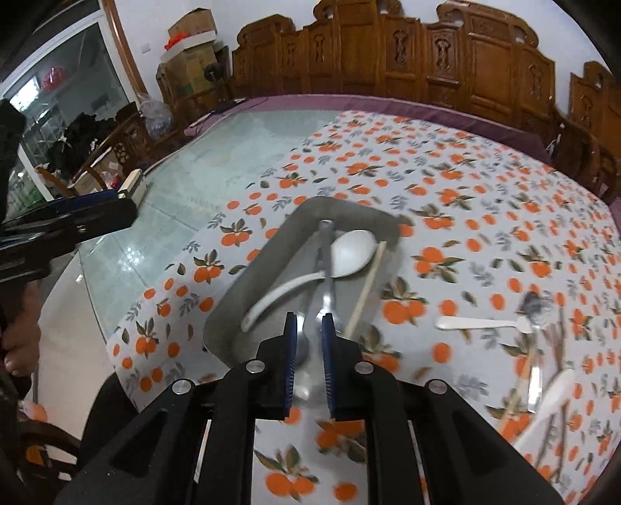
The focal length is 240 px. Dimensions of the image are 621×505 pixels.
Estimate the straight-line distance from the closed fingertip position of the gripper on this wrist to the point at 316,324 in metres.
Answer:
0.110

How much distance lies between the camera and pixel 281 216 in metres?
0.349

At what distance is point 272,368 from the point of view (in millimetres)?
82

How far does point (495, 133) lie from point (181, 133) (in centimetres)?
193.4

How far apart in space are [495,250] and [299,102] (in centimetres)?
122.7

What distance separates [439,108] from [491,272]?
3.272 ft

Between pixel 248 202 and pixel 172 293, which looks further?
pixel 248 202

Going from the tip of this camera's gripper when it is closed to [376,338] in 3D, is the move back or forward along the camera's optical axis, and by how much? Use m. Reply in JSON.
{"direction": "forward", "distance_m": 0.088}

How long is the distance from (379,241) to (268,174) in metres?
0.273

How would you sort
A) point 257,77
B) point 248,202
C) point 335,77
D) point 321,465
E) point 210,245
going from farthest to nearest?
1. point 257,77
2. point 335,77
3. point 248,202
4. point 210,245
5. point 321,465

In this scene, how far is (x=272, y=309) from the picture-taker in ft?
0.837

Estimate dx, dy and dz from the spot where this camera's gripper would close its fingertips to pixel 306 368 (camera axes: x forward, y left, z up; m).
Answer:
(0.082, 0.003, -0.064)

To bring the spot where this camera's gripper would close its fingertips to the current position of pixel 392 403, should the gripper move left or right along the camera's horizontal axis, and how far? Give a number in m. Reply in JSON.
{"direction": "right", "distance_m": 0.024}

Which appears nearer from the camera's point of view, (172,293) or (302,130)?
(172,293)

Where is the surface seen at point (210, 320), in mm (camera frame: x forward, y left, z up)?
(202, 91, -53)

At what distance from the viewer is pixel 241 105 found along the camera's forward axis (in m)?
1.288

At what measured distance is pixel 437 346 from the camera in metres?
0.197

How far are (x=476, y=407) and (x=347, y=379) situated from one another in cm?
18.5

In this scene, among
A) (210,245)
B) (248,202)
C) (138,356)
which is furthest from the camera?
(248,202)

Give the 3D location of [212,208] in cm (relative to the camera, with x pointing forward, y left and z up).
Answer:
(41.4, 18.1, 10.0)

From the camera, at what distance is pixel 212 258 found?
32.5cm

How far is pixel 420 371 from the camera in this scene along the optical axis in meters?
0.188

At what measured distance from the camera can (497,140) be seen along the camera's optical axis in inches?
23.88

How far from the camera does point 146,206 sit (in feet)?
1.652

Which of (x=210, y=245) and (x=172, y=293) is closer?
(x=172, y=293)

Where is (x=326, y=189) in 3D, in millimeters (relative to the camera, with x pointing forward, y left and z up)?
(362, -27, 113)

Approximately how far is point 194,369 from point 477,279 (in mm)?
340
